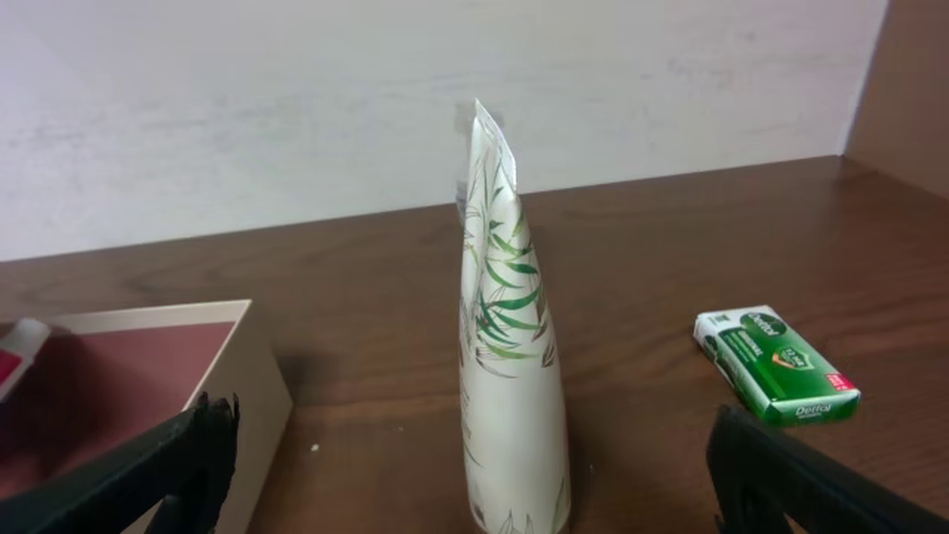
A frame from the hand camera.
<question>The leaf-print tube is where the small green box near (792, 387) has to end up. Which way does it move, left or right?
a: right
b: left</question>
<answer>b: left</answer>
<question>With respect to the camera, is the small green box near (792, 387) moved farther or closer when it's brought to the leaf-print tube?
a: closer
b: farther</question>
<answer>a: closer</answer>
